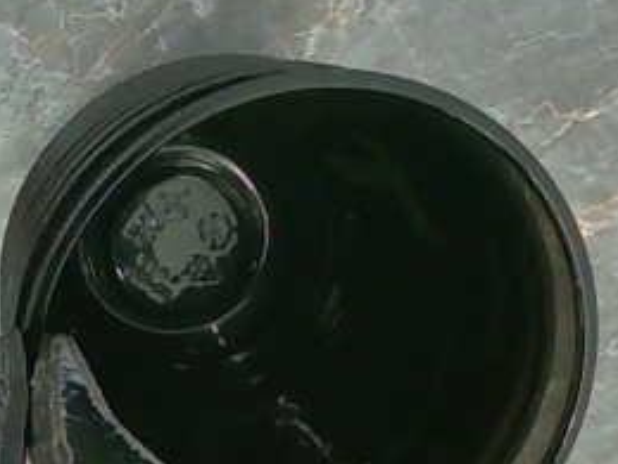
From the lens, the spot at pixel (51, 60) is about twenty-eight centimetres away.
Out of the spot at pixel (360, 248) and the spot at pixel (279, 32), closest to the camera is the spot at pixel (360, 248).
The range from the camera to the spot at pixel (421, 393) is twenty centimetres.
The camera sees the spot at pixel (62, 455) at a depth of nine centimetres.
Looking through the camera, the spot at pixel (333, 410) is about twenty centimetres away.
